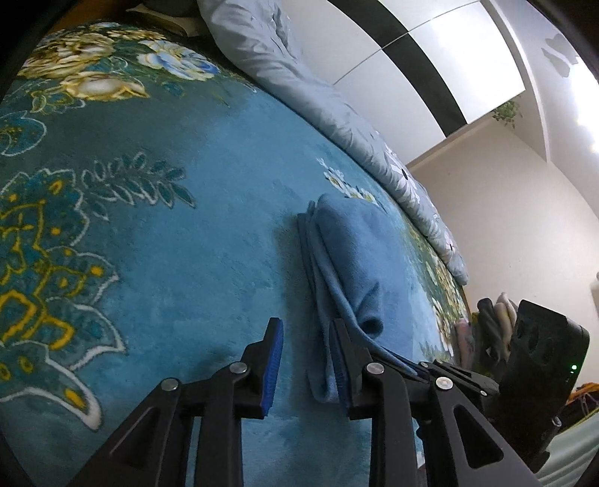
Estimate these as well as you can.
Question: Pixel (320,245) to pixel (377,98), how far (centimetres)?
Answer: approx 186.3 cm

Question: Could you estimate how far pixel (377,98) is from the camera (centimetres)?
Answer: Around 141.5 cm.

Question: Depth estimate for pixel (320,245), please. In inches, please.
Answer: Its depth is about 8.2 in.

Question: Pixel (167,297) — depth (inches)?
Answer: The camera is 4.8 in from pixel (167,297).

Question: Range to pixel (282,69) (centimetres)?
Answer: Approximately 40.2 cm.

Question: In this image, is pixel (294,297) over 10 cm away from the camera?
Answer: yep

